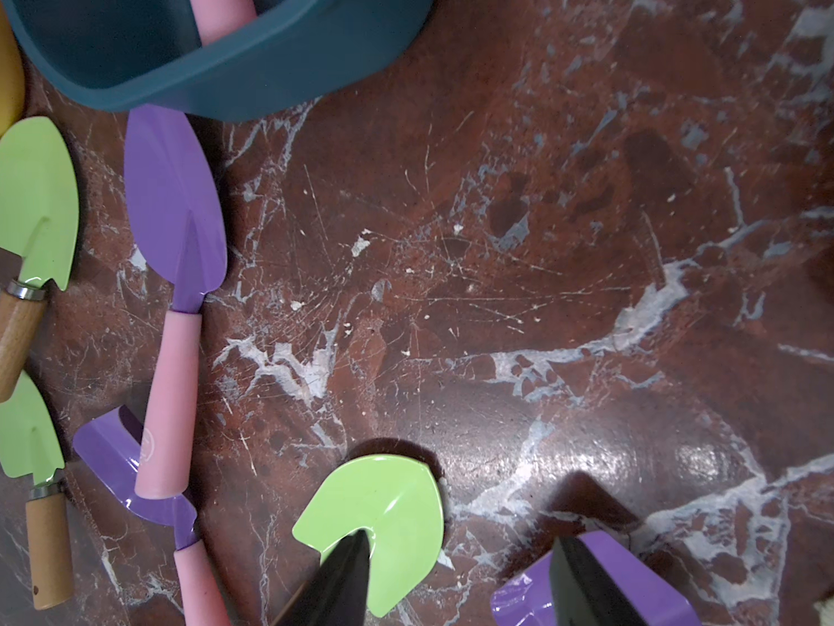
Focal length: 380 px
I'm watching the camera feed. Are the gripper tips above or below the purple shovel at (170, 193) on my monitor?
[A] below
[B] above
A
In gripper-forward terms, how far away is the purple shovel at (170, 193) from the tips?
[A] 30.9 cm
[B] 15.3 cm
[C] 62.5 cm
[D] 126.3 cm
B
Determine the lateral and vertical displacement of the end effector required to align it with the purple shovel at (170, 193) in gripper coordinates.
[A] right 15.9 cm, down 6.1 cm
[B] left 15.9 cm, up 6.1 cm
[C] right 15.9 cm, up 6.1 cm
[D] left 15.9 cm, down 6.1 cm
B
